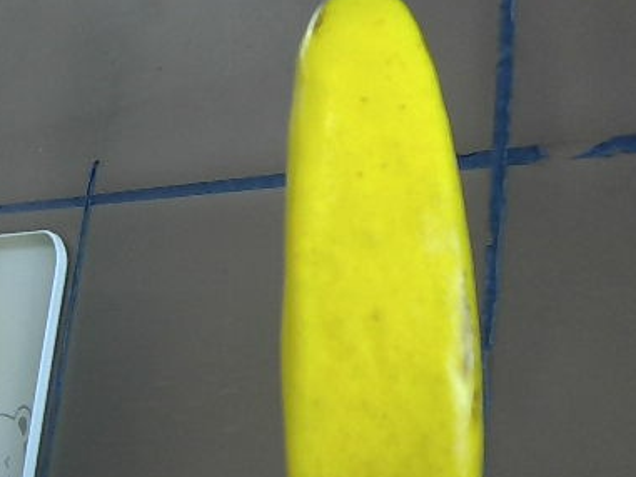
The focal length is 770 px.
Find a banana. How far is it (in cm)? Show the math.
Position in the image: (381, 322)
Edges: (283, 312), (475, 306)
Span in the image = √((475 - 283)² + (312 - 306)²) = 192 px
Physical span ≈ 2.9 cm
Distance = focal length · physical span / span in the image = 770 · 2.9 / 192 = 11.6 cm
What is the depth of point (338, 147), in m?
0.12
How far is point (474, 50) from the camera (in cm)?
44.5
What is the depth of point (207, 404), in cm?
53.1
